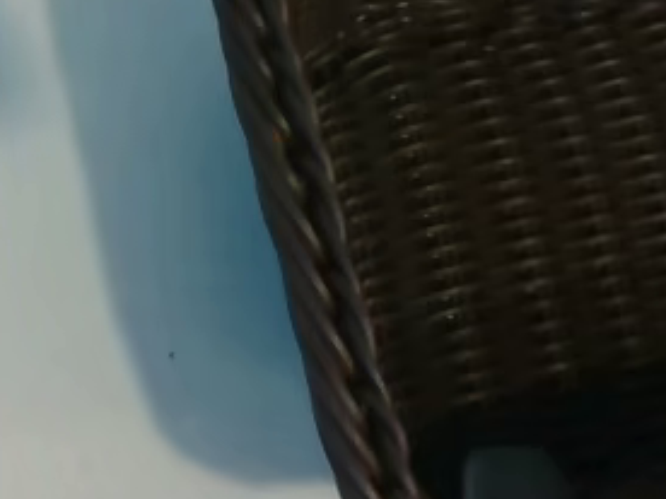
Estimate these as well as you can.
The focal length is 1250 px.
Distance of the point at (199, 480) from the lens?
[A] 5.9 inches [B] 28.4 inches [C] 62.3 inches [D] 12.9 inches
D
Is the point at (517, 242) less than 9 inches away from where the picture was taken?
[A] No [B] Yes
A
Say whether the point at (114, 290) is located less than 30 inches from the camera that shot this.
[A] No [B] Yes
B
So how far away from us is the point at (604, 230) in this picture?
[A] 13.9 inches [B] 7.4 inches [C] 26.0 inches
A
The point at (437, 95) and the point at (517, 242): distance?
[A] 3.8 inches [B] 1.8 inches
B
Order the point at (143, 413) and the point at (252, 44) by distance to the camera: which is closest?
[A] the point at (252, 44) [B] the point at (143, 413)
A
